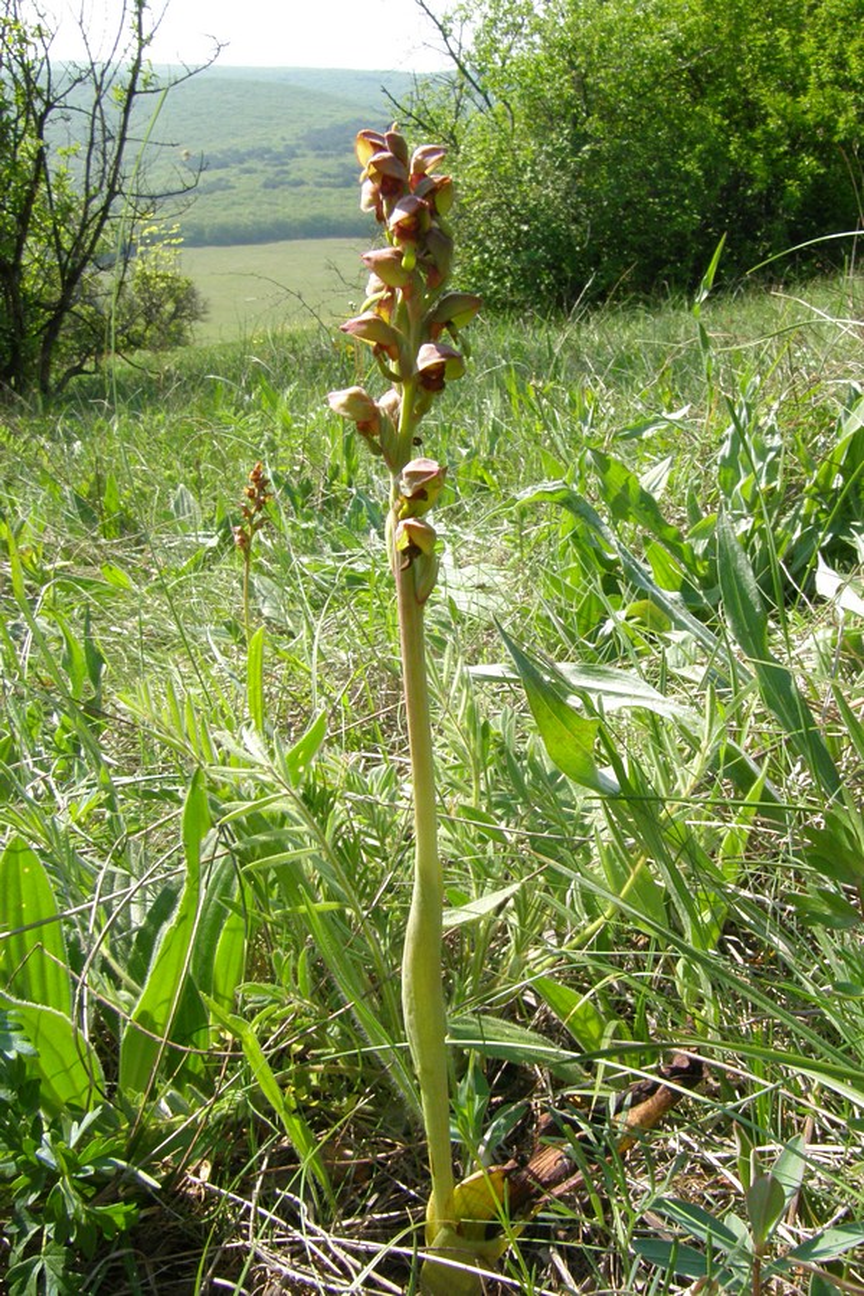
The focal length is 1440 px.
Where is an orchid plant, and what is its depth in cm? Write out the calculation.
Pixel: (415, 491)
Edges: (398, 137), (441, 1286)
Span in the image = sqrt((441 - 398)**2 + (1286 - 137)**2) = 1150 px
Physical span ~ 26.8 cm
Distance = focal length * physical span / span in the image = 1440 * 26.8 / 1150 = 33.6 cm
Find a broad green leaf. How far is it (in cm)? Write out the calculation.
Pixel: (169, 968)
Edges: (146, 1092), (203, 772)
Span in the image = sqrt((203 - 146)**2 + (1092 - 772)**2) = 325 px
Physical span ~ 9.6 cm
Distance = focal length * physical span / span in the image = 1440 * 9.6 / 325 = 42.5 cm
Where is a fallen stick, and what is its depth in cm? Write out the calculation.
Pixel: (628, 1131)
Edges: (507, 1201), (703, 1063)
Span in the image = sqrt((703 - 507)**2 + (1201 - 1063)**2) = 240 px
Physical span ~ 6.6 cm
Distance = focal length * physical span / span in the image = 1440 * 6.6 / 240 = 39.6 cm
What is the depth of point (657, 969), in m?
0.45
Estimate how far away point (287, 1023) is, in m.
0.43
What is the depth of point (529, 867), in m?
0.47
